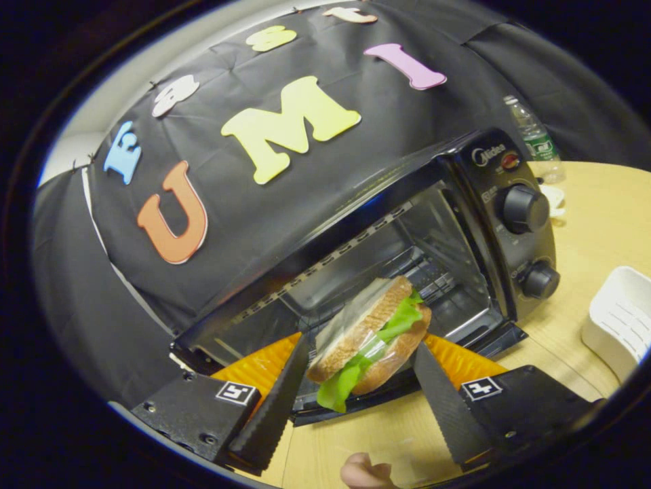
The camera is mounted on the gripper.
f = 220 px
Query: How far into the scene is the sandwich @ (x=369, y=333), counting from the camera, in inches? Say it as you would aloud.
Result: Four inches
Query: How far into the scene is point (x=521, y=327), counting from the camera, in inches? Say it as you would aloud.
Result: Five inches
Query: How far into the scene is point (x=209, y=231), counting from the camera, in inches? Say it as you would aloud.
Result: Twenty-two inches
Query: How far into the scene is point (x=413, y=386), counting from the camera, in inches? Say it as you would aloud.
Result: Six inches
